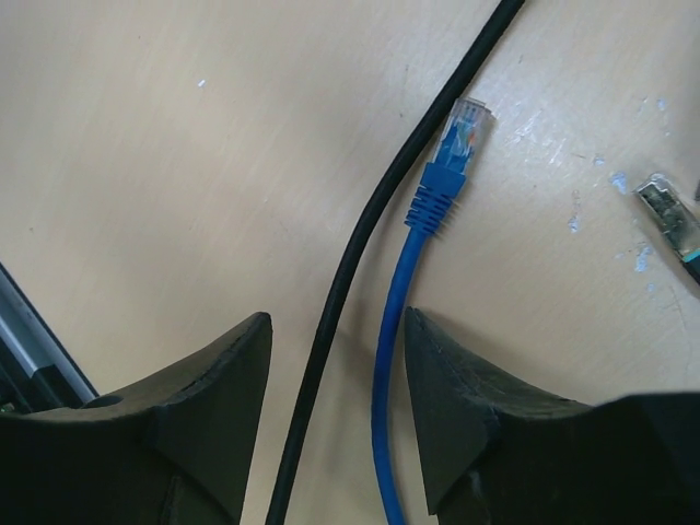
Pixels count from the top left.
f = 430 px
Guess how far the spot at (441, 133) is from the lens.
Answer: 6 inches
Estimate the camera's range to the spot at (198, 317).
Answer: 8 inches
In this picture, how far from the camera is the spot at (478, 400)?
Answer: 3 inches
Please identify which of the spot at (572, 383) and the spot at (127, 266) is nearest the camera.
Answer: the spot at (572, 383)
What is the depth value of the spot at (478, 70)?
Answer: 5 inches
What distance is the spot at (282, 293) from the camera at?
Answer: 7 inches
